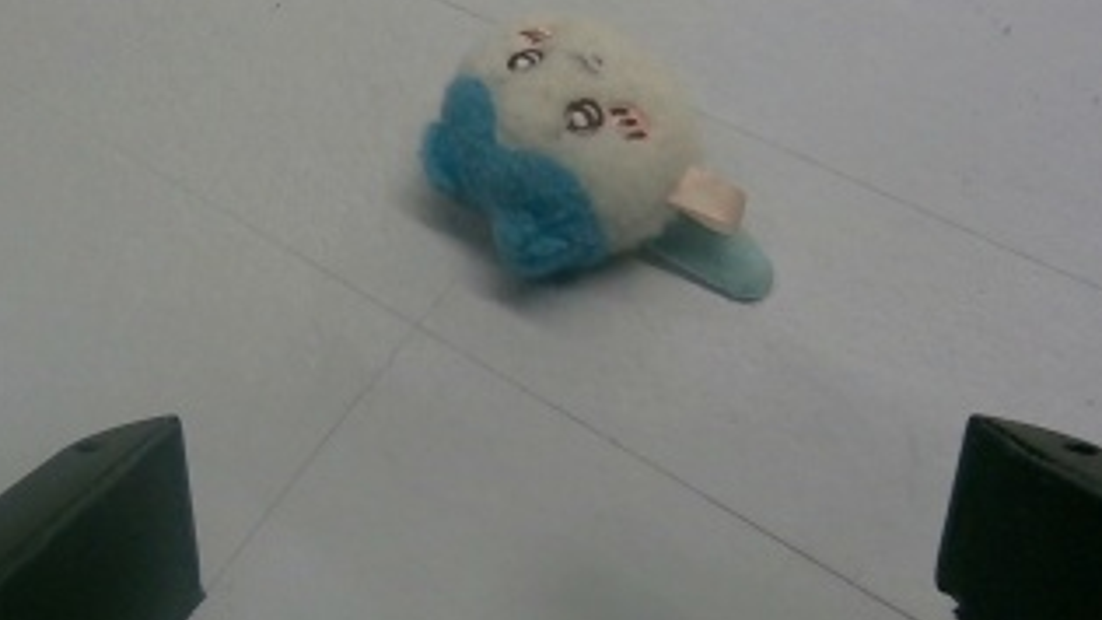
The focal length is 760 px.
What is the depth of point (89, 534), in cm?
6.8
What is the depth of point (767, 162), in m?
0.194
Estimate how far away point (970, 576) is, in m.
0.088
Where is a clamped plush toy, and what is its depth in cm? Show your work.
Location: (561, 141)
Edges: (477, 47), (684, 275)
Apparent size = sqrt((684 - 477)^2 + (275 - 47)^2) = 308 px
Physical size ≈ 7.1 cm
Depth = focal length * physical size / apparent size = 760 * 7.1 / 308 = 17.5 cm
